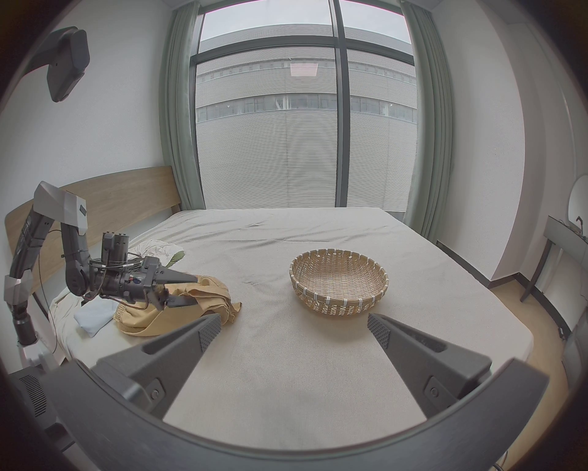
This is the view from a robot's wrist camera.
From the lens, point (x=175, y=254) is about 627mm away.
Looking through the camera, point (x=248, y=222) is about 1038mm away.
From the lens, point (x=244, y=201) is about 1513mm away.
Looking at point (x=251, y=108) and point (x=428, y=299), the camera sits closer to point (x=428, y=299).
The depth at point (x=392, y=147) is 1169mm.
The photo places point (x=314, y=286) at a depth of 480mm.
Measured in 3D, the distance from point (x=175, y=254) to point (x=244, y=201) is 985mm.
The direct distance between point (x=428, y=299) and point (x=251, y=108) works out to 1766mm.
